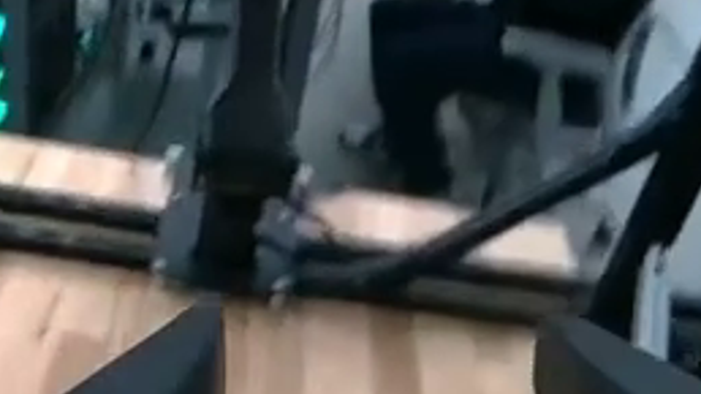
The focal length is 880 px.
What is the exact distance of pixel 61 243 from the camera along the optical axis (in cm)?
77.1

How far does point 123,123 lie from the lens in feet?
7.92

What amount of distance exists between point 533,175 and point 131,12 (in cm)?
138.1

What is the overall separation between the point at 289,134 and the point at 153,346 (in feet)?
2.11

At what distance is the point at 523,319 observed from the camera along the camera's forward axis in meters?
0.83

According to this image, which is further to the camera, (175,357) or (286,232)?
(286,232)

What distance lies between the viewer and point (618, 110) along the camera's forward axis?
2.24 m

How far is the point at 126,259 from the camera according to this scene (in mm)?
779

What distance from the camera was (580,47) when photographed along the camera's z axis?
2232 mm

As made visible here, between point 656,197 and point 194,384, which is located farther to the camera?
point 656,197

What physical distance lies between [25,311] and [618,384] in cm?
69.0

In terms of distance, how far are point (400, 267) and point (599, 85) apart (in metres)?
1.57

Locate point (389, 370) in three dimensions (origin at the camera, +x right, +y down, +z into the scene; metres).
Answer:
(0.032, 0.146, 0.742)

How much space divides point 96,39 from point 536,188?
2.17 metres

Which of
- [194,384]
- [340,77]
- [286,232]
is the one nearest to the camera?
[194,384]

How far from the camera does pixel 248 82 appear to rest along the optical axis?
719mm

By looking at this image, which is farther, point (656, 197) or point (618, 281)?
point (618, 281)

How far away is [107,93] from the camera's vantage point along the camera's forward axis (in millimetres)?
2522

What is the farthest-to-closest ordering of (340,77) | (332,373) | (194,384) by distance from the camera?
1. (340,77)
2. (332,373)
3. (194,384)

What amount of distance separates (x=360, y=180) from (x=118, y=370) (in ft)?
7.71

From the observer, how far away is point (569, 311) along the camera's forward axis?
0.85m

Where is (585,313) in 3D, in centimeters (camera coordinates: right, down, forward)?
(22.0, 11.0, 83.7)

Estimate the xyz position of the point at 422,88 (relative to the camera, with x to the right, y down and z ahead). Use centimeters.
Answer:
(18.1, -27.7, 225.9)
